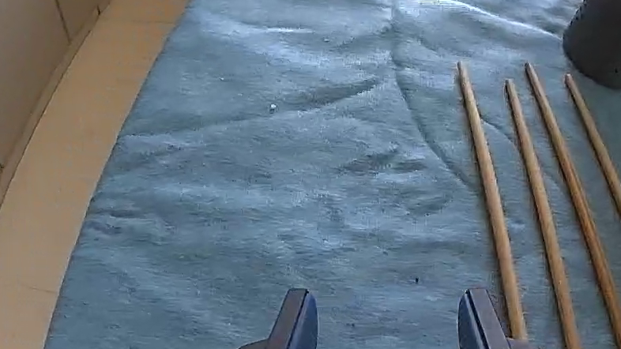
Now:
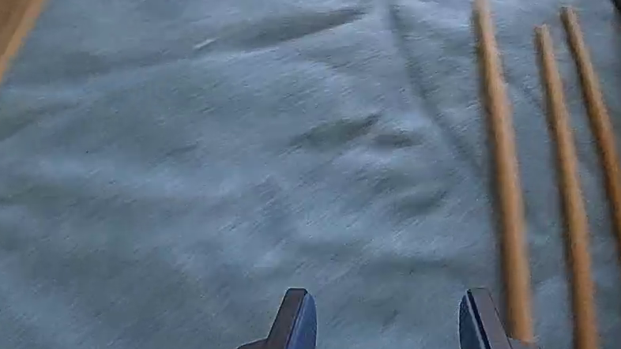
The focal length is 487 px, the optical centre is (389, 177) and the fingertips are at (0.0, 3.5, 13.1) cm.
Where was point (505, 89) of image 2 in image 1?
[484, 127]
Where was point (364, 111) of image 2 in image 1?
[386, 148]
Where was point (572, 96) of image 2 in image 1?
[536, 129]
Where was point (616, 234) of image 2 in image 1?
[579, 225]
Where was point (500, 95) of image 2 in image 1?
[481, 131]
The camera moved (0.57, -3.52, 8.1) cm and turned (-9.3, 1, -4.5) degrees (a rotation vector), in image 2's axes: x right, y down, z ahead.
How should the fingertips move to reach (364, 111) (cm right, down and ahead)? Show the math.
In image 1: (386, 148)
Lens distortion: small
Corrected for the turn = (386, 148) rotated by (9.3, -1, 4.5) degrees = (383, 67)
Disparity in y = 67 − 111 = -44 px
Pixels from centre = 67 − 177 = -110 px
Depth = (focal length × move down − pixels from centre × move ahead) ÷ disparity = (487 × (-3.52) − (-110) × 8.1) ÷ (-44) = (-1714.24 − (-891)) ÷ (-44) = -823.24 ÷ (-44) = 18.7 cm
Right of the camera = (x − centre x) × depth ÷ focal length = (364 − 389) × 18.7 ÷ 487 = -1.0 cm
Down from the camera = (y − centre y) × depth ÷ focal length = (111 − 177) × 18.7 ÷ 487 = -2.5 cm
From the fingertips = (right, down, depth) − fingertips = (-1.0, -2.5, 18.7) − (0.0, 3.5, 13.1) = (-1.0, -6.0, 5.6) cm
Would the fingertips close on that exact spot? no
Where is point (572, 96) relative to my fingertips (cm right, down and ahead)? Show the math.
In image 1: (536, 129)
Lens distortion: too large to triangulate
Estimated depth ≈ 22.8 cm
Right of the camera ≈ 9.1 cm
Down from the camera ≈ -4.0 cm
From the fingertips = (right, down, depth) − fingertips = (9.1, -4.0, 22.8) − (0.0, 3.5, 13.1) = (9.1, -7.5, 9.7) cm
Would the fingertips close on that exact spot? no
